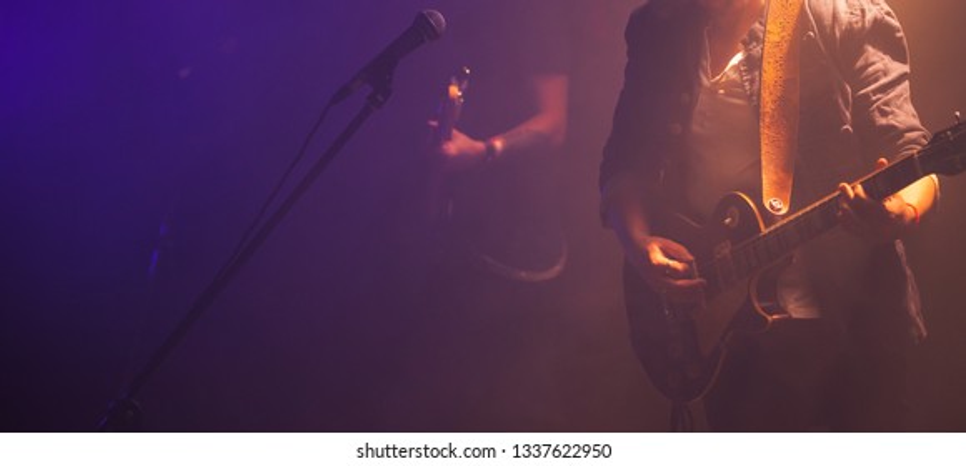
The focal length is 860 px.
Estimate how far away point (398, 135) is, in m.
1.99
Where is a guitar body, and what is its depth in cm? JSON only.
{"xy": [703, 323], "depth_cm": 148.4}
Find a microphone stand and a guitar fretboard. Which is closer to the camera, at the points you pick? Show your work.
Microphone stand: at (222, 280), depth ≈ 156.2 cm
Guitar fretboard: at (801, 228), depth ≈ 135.7 cm
Compare the depths: 135.7 < 156.2
Closer: guitar fretboard
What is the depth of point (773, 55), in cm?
149.2
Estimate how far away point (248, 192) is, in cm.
203.9
